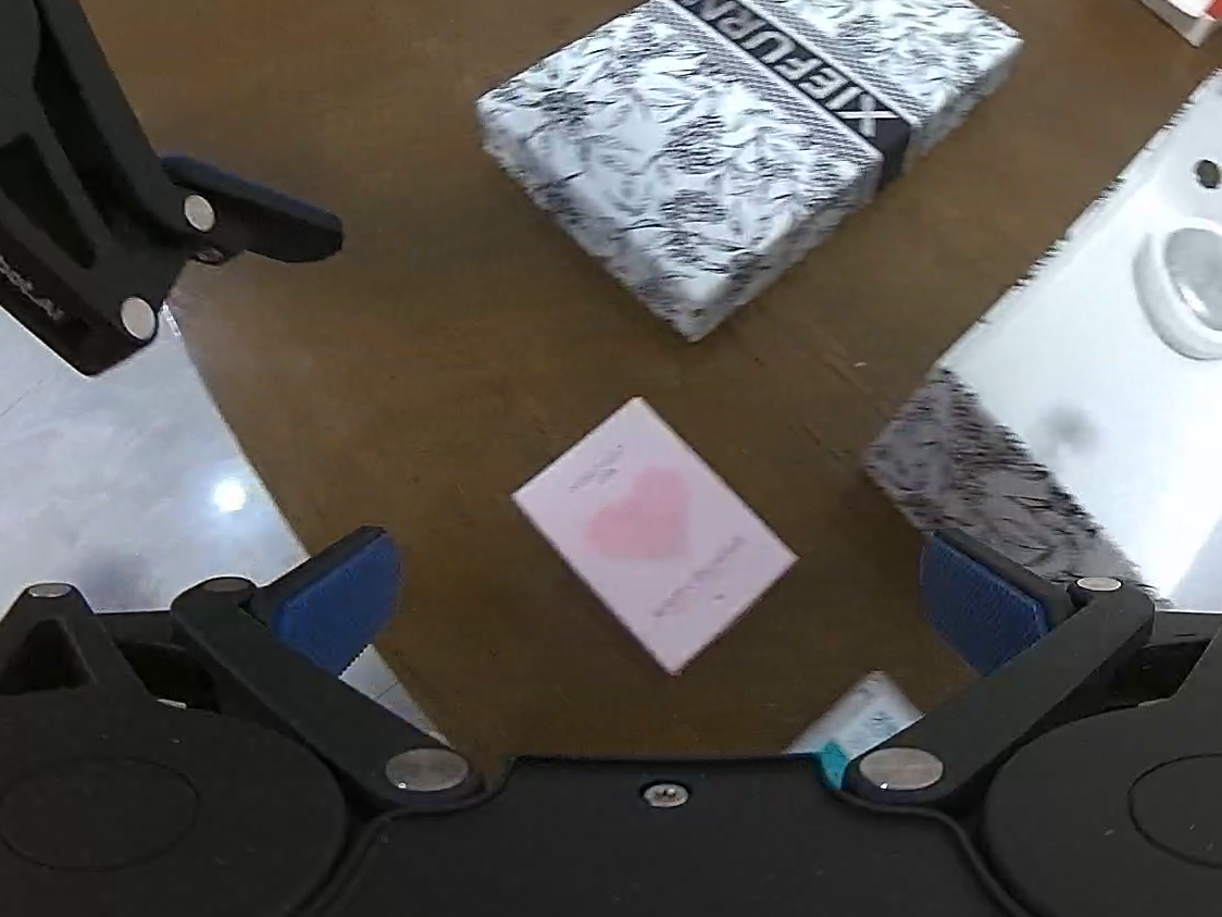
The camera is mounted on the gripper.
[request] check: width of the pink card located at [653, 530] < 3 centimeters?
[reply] no
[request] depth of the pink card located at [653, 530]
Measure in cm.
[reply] 30.7 centimeters
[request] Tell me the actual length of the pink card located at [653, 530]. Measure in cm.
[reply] 9.5 centimeters
